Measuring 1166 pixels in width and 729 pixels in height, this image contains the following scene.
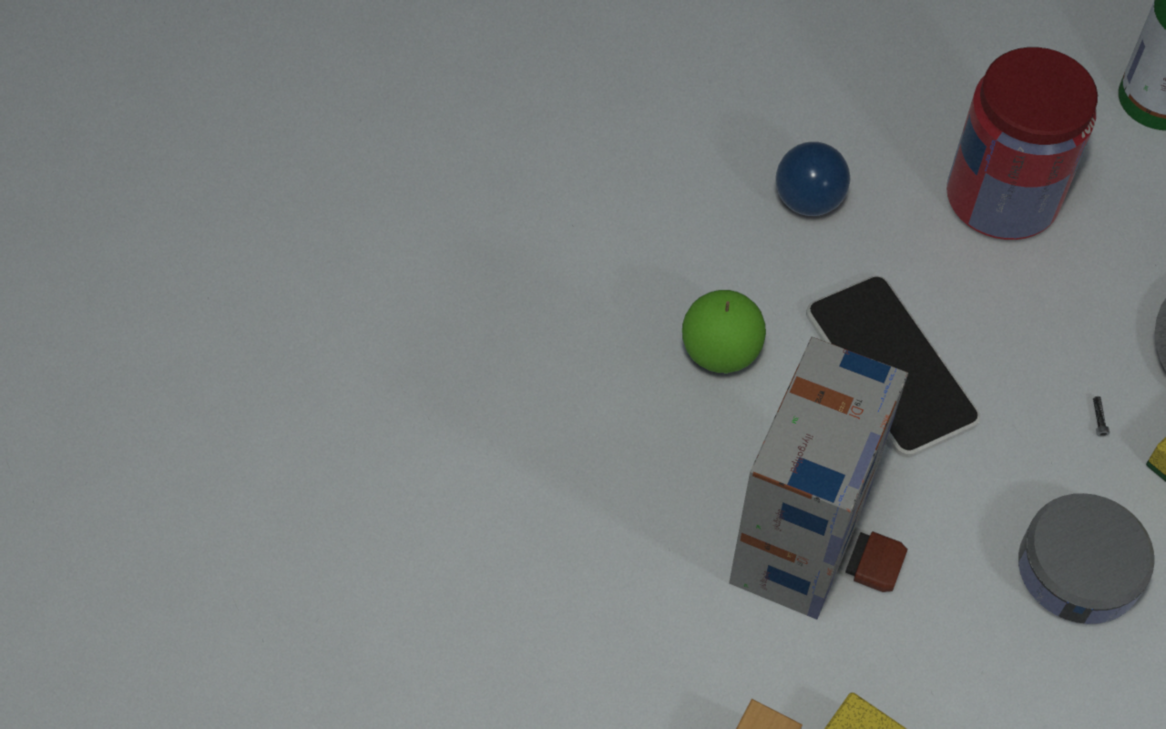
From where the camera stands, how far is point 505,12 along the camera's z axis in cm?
144.0

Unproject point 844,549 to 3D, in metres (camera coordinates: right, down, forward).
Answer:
(0.177, 0.126, 1.164)

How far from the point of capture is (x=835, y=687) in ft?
3.725

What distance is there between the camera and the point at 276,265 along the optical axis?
1.307 meters

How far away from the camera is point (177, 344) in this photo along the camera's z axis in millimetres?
1270

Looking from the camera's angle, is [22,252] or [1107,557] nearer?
[1107,557]

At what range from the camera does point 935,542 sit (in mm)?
1190

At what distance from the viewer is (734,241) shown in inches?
51.98

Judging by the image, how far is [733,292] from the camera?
123.5cm

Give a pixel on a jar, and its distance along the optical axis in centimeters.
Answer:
(1022, 142), 122.4 centimeters

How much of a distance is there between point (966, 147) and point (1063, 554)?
31.6 centimetres

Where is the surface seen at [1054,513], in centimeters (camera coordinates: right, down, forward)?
(31.9, 10.1, 116.3)

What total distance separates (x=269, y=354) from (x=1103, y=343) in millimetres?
617

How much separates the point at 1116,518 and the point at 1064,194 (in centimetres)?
26.6

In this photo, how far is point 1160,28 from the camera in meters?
1.304

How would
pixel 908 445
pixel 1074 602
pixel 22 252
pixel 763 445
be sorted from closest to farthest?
pixel 763 445
pixel 1074 602
pixel 908 445
pixel 22 252

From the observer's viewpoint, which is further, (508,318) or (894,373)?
(508,318)

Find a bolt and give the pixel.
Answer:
(1100, 417)

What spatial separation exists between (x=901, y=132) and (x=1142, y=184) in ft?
0.629
